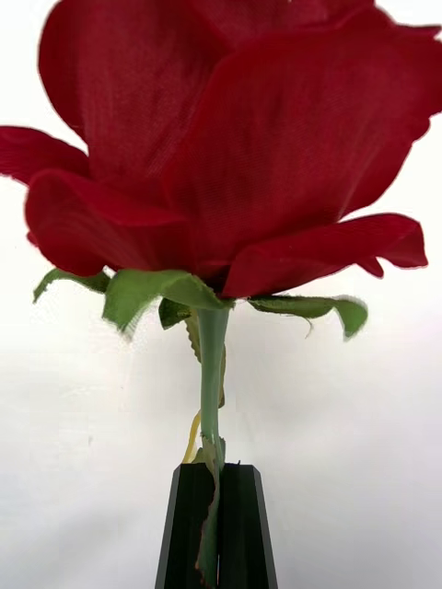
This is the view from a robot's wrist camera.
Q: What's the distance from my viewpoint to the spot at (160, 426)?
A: Somewhere near 21.3 cm.
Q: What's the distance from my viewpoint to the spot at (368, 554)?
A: Somewhere near 23.2 cm.
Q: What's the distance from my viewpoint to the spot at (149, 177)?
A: Somewhere near 7.3 cm.
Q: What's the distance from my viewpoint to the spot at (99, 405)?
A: Somewhere near 20.6 cm.
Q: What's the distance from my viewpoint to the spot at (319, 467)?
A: Somewhere near 23.5 cm.
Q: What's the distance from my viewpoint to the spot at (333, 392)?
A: Somewhere near 25.0 cm.
